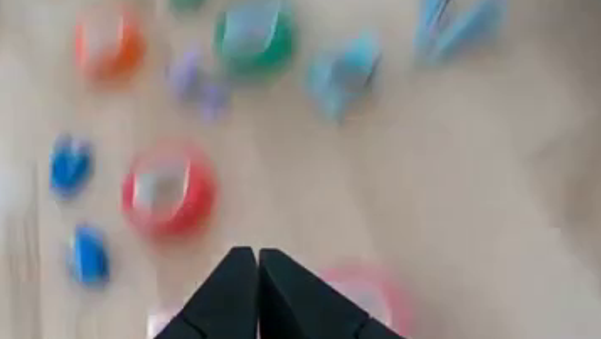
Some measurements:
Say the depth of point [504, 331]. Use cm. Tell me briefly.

29.8 centimetres, roughly.

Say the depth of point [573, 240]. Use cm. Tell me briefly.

31.2 centimetres, roughly.

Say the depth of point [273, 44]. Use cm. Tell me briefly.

40.7 centimetres, roughly.

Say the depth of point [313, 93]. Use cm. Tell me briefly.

40.2 centimetres, roughly.

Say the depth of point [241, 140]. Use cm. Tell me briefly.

39.9 centimetres, roughly.

